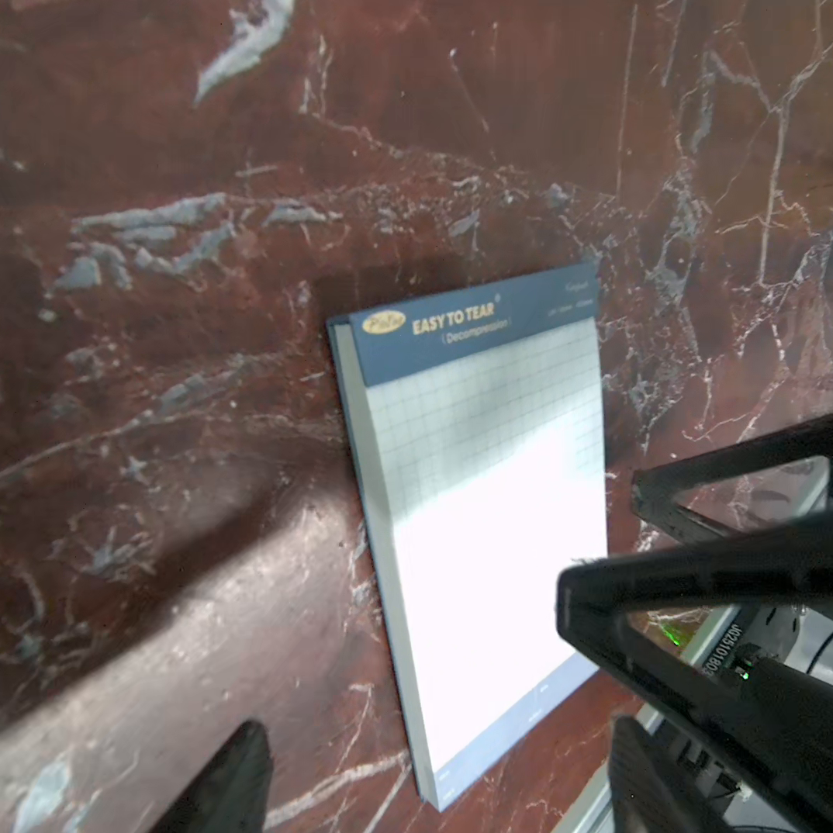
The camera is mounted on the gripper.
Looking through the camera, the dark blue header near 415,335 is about thirteen centimetres away.
